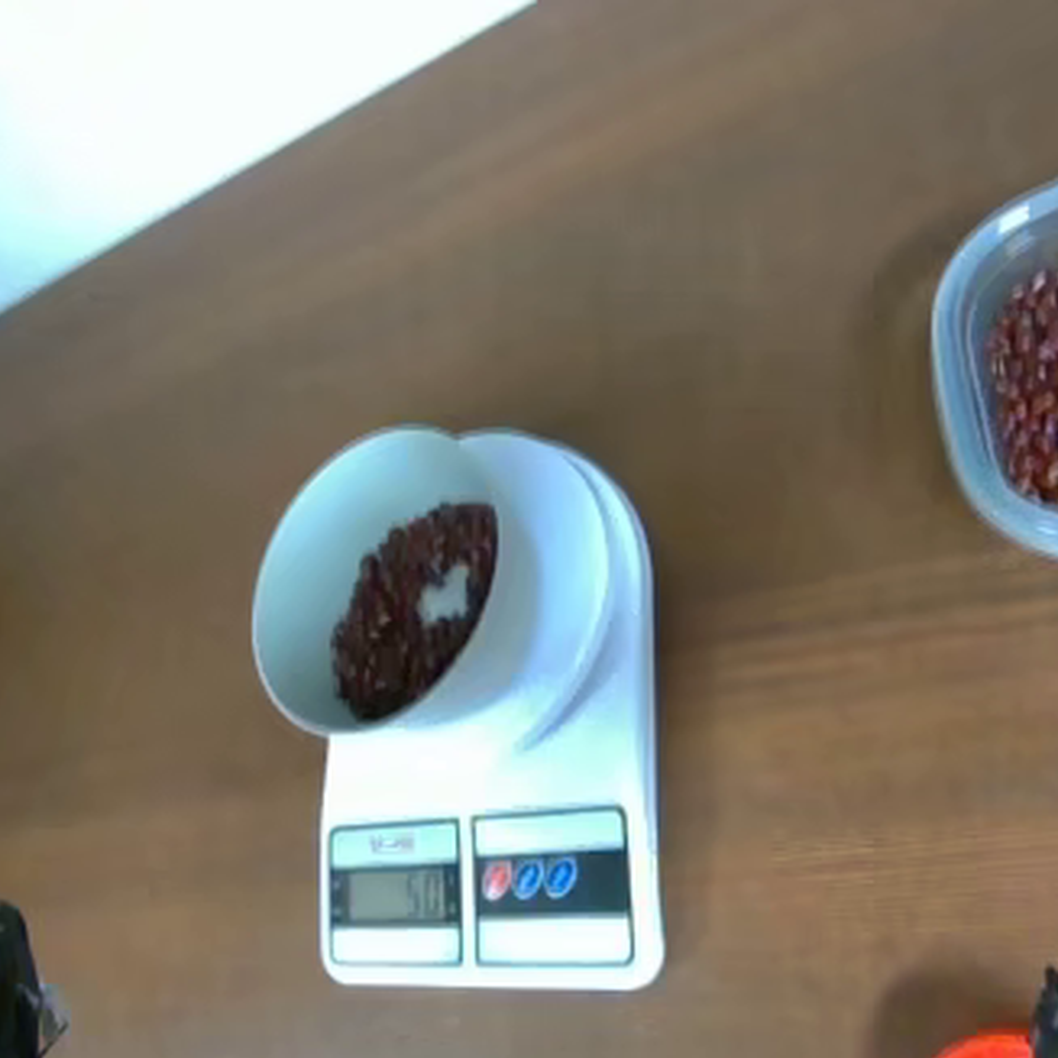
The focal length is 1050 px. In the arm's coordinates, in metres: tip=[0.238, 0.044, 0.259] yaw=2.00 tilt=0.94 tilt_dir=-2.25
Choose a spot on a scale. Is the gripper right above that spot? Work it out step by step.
Scale: pixel (486, 820)
Going straight down, the gripper lands at: (1035, 994)
Gap right in the picture ≈ -0.185 m
Gap up in the picture ≈ 0.063 m
Picture right, in the arm's axes = (cos(yaw), sin(yaw)) = (cos(2.00), sin(2.00)) = (-0.416, 0.909)
Picture up, in the arm's axes = (-sin(yaw), cos(yaw)) = (-0.909, -0.416)
Move = gap right × picture right + gap up × picture up = -0.185 × (-0.416, 0.909) + 0.063 × (-0.909, -0.416) = (0.020, -0.194) m
New position = tip + move = (0.238, 0.044) + (0.020, -0.194) = (0.258, -0.150) m
Length of the move = √(0.020² + (-0.194)²) = 0.195 m
Lined up (within 0.02 m)? 0.195 ≥ 0.02, so no
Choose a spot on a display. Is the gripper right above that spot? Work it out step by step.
Display: pixel (393, 894)
Going straight down, the gripper lands at: (1035, 994)
Gap right in the picture ≈ -0.232 m
Gap up in the picture ≈ 0.037 m
Picture right, in the arm's axes = (cos(yaw), sin(yaw)) = (cos(2.00), sin(2.00)) = (-0.416, 0.909)
Picture up, in the arm's axes = (-sin(yaw), cos(yaw)) = (-0.909, -0.416)
Move = gap right × picture right + gap up × picture up = -0.232 × (-0.416, 0.909) + 0.037 × (-0.909, -0.416) = (0.063, -0.226) m
New position = tip + move = (0.238, 0.044) + (0.063, -0.226) = (0.301, -0.182) m
Length of the move = √(0.063² + (-0.226)²) = 0.235 m
Lined up (within 0.02 m)? 0.235 ≥ 0.02, so no
